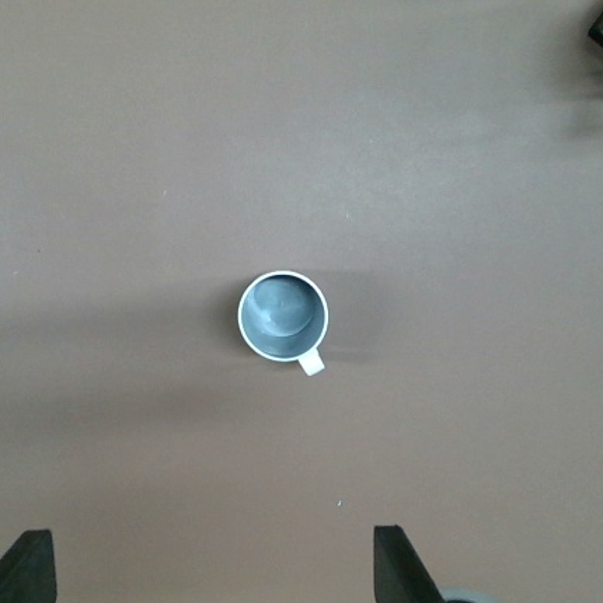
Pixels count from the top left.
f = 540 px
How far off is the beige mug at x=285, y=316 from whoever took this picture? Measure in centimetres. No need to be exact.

Approximately 58 cm

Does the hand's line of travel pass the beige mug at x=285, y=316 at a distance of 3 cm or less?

No

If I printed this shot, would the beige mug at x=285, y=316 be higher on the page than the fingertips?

Yes

